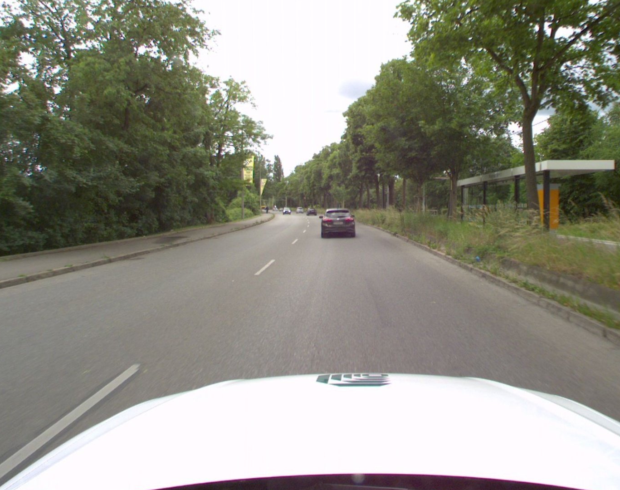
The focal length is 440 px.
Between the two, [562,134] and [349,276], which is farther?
[562,134]

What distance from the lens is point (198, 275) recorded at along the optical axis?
10.6m

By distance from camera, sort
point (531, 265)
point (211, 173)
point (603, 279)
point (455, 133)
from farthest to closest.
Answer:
point (211, 173) > point (455, 133) > point (531, 265) > point (603, 279)

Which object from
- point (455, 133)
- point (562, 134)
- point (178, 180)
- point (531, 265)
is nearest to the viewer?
point (531, 265)

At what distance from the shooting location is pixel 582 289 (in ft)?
20.1

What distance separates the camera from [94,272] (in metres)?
11.6

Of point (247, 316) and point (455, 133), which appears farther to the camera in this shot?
point (455, 133)

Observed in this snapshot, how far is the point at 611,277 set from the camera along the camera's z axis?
5896mm

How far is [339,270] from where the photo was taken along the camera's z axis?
35.1 feet

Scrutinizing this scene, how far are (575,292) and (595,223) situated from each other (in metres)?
28.5

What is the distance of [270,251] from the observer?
1613 centimetres

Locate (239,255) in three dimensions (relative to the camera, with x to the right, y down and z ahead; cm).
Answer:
(-225, 30, 1484)

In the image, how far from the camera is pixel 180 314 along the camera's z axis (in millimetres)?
6726

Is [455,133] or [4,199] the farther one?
[455,133]

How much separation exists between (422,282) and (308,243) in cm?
1033

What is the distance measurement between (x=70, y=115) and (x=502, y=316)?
15772 millimetres

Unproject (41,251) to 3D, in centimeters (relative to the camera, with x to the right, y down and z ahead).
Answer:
(-840, 15, 1475)

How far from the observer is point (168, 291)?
8.59m

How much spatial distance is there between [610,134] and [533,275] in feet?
102

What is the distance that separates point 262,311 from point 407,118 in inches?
534

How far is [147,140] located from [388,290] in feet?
54.3

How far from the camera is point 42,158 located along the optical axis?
14614mm

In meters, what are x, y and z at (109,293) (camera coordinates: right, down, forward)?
(-3.69, 0.85, 8.64)
